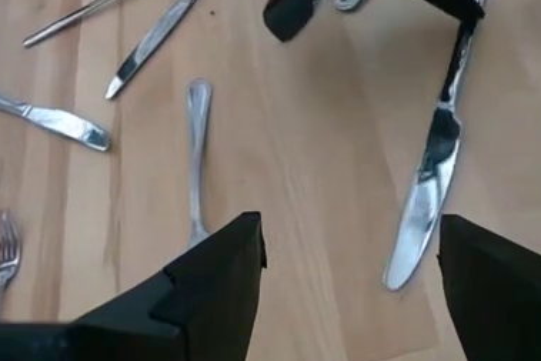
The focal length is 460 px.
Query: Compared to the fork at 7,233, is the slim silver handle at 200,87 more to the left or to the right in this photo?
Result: Right
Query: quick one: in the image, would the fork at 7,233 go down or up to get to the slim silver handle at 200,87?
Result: Up
